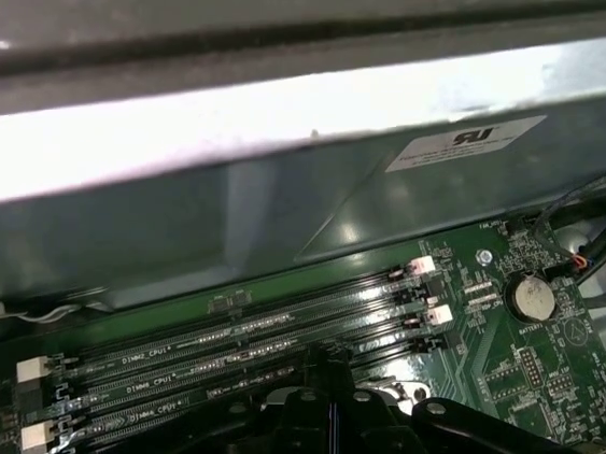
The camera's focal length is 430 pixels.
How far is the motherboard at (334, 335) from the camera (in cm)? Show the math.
Real size ≈ 25.1 cm
Edges: (13, 340), (595, 331)
Size in pixels = √((595 − 13)² + (340 − 331)²) = 582 px
Distance = focal length × real size ÷ size in pixels = 430 × 25.1 ÷ 582 = 18.5 cm
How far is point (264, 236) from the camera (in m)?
0.120
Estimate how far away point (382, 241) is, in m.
0.187
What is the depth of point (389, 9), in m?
0.039
